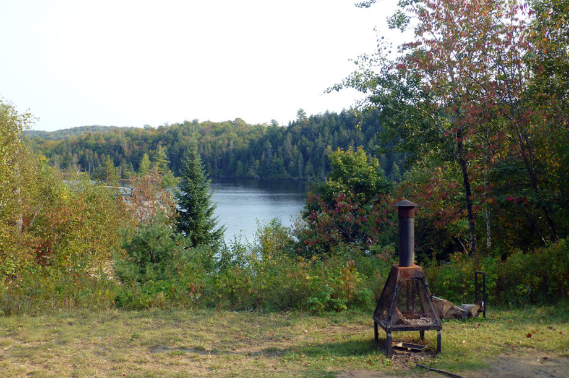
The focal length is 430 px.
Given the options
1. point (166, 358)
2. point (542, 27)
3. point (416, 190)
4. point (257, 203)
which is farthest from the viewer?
point (257, 203)

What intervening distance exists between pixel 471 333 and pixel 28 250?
1906 centimetres

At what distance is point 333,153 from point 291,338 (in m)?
21.9

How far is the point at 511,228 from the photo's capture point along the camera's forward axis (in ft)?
28.9

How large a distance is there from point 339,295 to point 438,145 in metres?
4.53

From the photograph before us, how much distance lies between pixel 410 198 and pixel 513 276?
361 centimetres

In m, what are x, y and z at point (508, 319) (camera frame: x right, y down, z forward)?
(3.10, 1.81, 5.90)

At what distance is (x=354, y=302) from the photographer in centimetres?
658

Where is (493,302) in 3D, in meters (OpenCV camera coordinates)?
(3.30, 1.78, 6.71)

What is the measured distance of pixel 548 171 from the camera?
26.7ft

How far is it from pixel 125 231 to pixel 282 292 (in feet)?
12.2

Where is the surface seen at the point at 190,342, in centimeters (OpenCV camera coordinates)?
(-113, 185, 512)

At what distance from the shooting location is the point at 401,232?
4.95m

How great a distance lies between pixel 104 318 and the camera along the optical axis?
601 cm

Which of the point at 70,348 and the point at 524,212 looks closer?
the point at 70,348

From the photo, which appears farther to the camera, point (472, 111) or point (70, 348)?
point (472, 111)

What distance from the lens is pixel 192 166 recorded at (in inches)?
1091

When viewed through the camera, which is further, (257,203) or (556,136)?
(257,203)

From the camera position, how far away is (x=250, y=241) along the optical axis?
3787 cm

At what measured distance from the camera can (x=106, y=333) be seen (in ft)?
17.6

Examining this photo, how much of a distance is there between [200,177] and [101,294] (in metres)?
21.0

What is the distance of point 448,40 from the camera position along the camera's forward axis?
28.0ft

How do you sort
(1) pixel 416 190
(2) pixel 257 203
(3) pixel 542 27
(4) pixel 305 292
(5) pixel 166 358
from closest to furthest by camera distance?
(5) pixel 166 358 → (4) pixel 305 292 → (3) pixel 542 27 → (1) pixel 416 190 → (2) pixel 257 203
